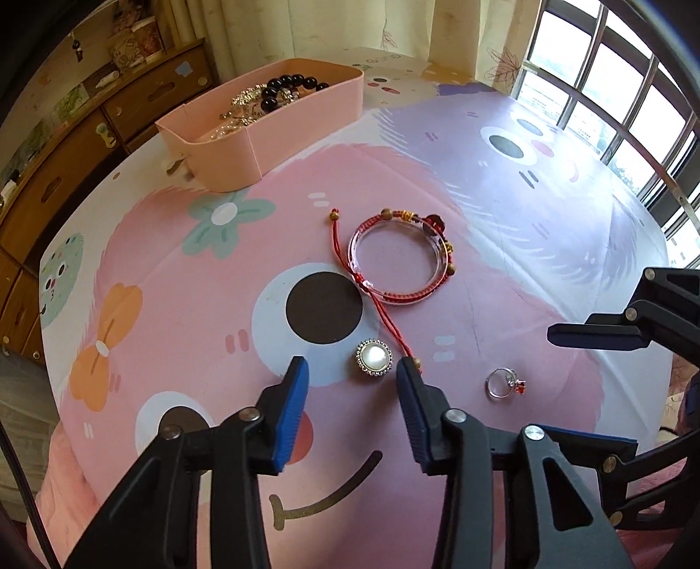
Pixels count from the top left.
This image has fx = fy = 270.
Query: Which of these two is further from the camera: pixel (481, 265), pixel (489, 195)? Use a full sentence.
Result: Between pixel (481, 265) and pixel (489, 195), the object deeper in the scene is pixel (489, 195).
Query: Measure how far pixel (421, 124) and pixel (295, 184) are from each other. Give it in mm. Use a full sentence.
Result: Taking depth into account, pixel (421, 124) and pixel (295, 184) are 146 mm apart.
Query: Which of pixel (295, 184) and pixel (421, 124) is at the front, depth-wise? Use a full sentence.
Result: Measured from the camera, the closer of pixel (295, 184) and pixel (421, 124) is pixel (295, 184).
